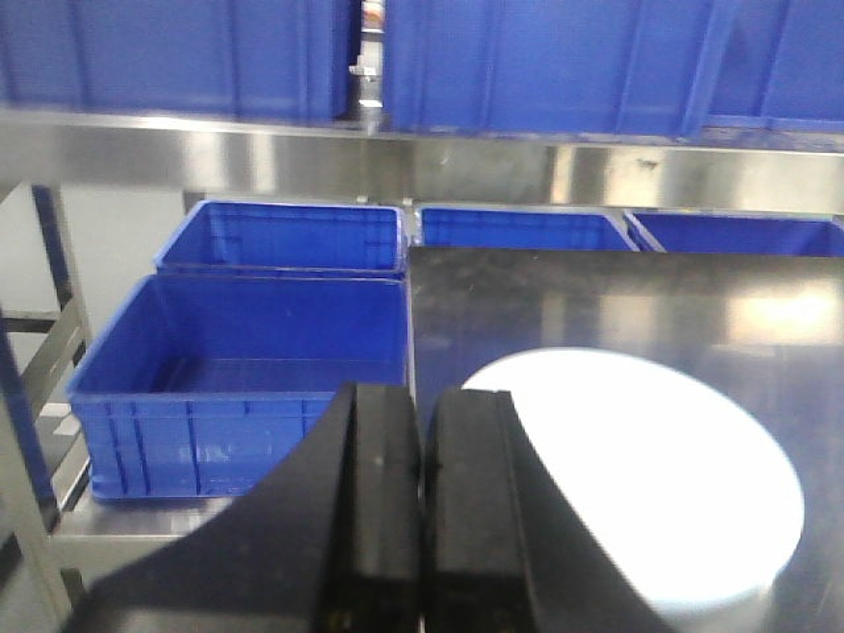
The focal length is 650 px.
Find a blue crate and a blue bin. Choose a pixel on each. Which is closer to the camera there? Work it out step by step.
Blue crate: at (625, 66), depth ≈ 60.1 cm
Blue bin: at (227, 238), depth ≈ 145.4 cm
Comparison: 60.1 < 145.4
Closer to the camera: blue crate
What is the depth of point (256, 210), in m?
1.401
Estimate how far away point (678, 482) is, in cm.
33.8
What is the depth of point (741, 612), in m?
0.292
